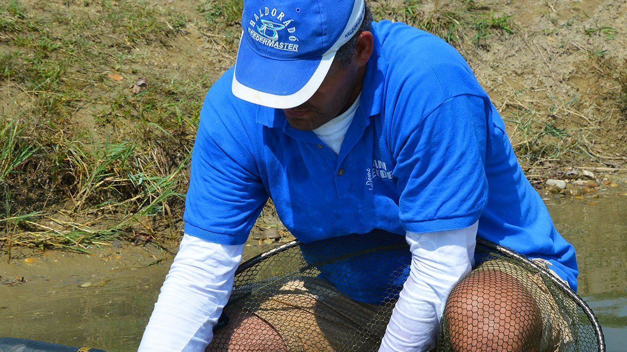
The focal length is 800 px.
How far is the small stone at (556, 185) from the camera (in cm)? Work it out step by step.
Edge pixels: (545, 183), (566, 185)
Real size ≈ 16.3 cm
Size in pixels = sqrt((566 - 545)^2 + (185 - 183)^2) = 21 px
Depth = focal length * real size / size in pixels = 800 * 16.3 / 21 = 621.0 cm
